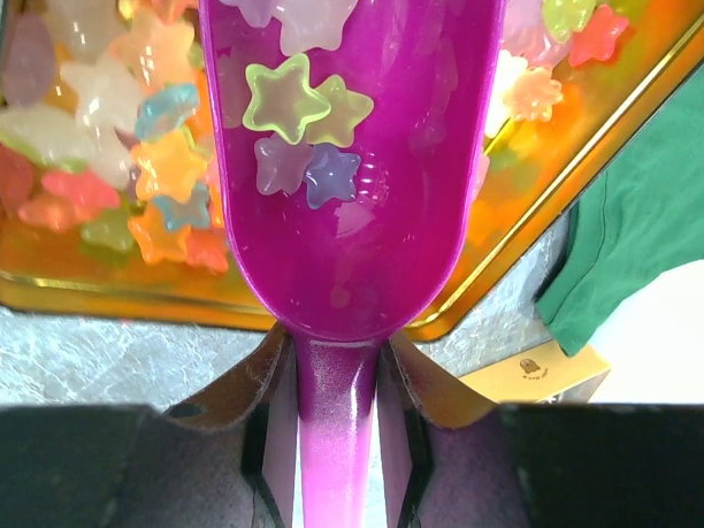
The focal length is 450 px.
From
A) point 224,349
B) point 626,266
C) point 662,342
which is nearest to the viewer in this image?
point 224,349

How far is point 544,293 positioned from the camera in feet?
1.212

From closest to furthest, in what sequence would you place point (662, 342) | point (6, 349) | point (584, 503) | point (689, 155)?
1. point (584, 503)
2. point (6, 349)
3. point (689, 155)
4. point (662, 342)

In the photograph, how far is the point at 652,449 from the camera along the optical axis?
0.032 m

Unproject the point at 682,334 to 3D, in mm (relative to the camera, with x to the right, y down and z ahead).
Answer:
(370, 79, 503)

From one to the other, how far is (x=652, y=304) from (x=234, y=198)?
22.32 inches

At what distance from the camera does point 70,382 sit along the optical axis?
0.204 meters

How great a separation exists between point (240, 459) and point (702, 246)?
1.654 ft

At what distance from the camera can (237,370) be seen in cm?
9.6

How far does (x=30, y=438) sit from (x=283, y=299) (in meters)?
0.080

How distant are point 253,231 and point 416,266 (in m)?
0.040

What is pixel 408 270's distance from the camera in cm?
10.9

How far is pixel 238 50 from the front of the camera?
0.090 m

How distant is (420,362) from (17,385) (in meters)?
0.187

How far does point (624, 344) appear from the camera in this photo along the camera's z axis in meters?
0.567

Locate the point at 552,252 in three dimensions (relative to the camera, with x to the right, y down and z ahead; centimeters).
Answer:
(15.6, -0.9, 35.1)

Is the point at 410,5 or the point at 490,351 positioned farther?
the point at 490,351

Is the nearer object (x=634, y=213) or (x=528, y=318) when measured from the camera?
(x=634, y=213)

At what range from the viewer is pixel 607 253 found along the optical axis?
346 millimetres

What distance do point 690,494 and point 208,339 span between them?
22.4 cm

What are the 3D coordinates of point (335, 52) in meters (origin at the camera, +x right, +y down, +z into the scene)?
(-0.004, -0.045, 0.094)

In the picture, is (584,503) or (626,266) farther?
(626,266)

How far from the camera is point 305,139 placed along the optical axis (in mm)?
102
